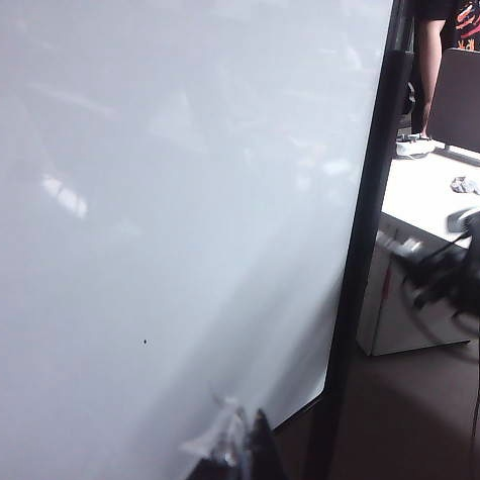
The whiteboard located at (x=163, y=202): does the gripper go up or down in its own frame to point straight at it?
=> Down.
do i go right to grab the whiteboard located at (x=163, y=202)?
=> No.
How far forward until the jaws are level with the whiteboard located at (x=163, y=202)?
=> 254 mm.
